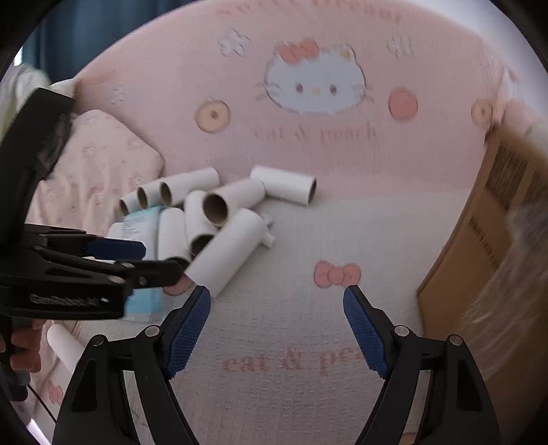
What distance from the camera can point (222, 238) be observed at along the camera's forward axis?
0.748 ft

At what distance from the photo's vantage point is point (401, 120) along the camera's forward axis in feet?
0.978

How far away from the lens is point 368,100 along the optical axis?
0.993 feet

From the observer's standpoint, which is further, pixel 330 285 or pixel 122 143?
pixel 122 143

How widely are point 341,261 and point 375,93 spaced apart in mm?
311

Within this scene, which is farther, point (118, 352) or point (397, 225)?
point (397, 225)

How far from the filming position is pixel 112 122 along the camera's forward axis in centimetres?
30.5

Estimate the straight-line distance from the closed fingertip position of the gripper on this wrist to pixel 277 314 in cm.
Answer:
8.8

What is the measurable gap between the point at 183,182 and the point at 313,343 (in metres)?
0.288

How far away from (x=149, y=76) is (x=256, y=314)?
48.6cm

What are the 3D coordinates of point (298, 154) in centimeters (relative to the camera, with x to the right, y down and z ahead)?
(4.7, -13.4, 36.0)

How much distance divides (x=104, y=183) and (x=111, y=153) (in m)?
0.066

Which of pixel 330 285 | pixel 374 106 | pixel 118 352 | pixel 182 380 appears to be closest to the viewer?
pixel 118 352

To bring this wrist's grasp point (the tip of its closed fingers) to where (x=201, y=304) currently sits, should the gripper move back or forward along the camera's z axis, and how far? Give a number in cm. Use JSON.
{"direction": "back", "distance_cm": 3.4}

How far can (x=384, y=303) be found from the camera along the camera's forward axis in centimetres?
19.0

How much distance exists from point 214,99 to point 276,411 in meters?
0.454

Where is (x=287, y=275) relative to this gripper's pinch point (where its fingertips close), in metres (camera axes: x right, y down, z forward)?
(0.016, 0.015, 0.107)

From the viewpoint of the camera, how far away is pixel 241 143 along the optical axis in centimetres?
36.2

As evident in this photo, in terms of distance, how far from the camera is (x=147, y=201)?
29.9 cm

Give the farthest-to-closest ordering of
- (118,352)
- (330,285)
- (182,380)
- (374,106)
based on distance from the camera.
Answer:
(374,106) → (330,285) → (182,380) → (118,352)

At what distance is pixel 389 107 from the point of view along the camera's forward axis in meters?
0.296

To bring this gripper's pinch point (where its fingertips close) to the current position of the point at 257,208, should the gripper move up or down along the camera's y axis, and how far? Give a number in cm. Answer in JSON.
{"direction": "up", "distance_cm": 6.9}

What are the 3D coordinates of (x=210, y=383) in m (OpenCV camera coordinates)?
(-0.057, 0.142, 0.151)

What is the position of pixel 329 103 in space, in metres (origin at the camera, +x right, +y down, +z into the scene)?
(0.103, -0.225, 0.319)

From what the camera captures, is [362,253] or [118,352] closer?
[118,352]

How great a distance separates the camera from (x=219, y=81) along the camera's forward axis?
310mm

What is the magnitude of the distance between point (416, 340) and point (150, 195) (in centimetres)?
35.3
